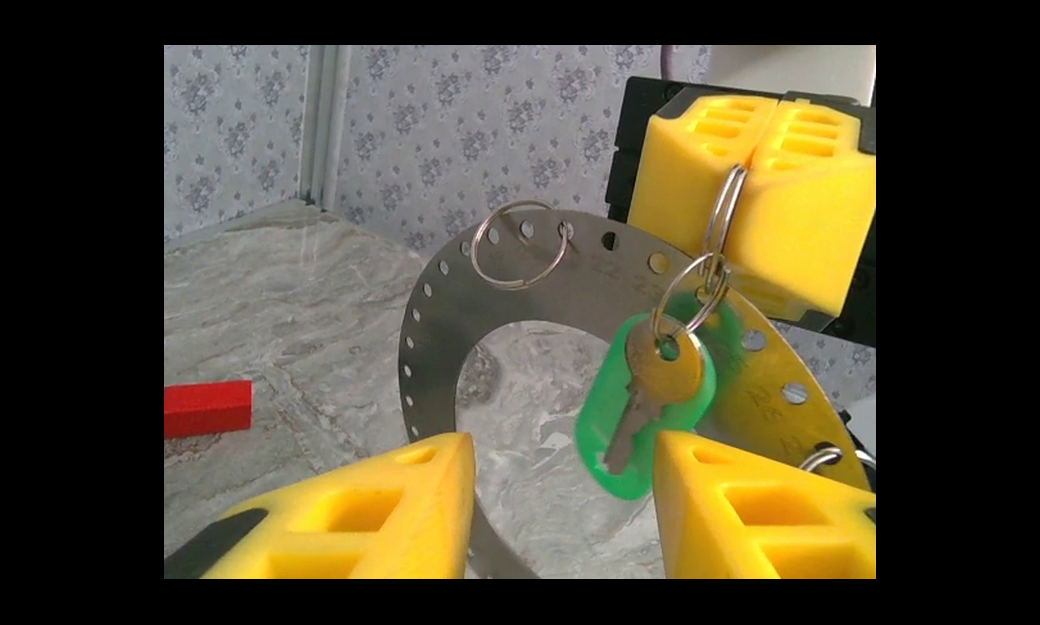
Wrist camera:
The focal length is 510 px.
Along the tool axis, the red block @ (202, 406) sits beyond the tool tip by 23.5 centimeters.
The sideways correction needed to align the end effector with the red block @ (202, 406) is 28.0 centimeters to the left.
